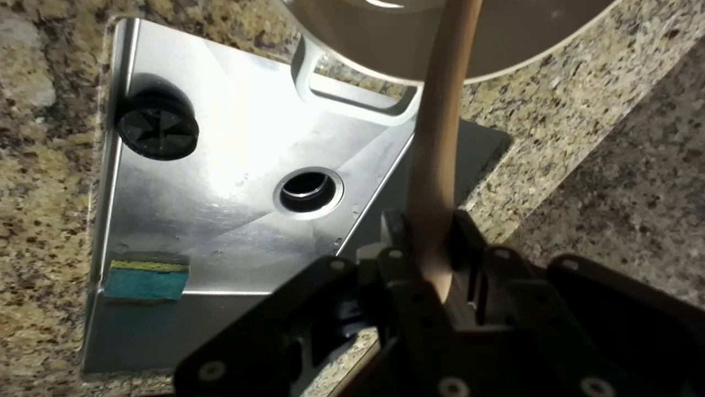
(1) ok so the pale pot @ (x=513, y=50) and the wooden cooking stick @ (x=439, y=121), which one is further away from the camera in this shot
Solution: pale pot
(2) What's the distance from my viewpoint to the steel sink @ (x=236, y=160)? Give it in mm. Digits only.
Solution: 563
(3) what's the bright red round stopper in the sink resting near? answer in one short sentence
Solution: the round stopper is actually black, not red, and it's near the sink's edge.
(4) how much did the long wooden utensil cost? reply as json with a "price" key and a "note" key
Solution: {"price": null, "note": "can't tell the price from a photo"}
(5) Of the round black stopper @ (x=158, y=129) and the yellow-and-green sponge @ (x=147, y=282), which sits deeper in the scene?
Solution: yellow-and-green sponge
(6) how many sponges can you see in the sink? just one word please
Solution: one
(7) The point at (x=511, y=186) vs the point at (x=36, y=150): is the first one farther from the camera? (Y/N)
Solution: Y.
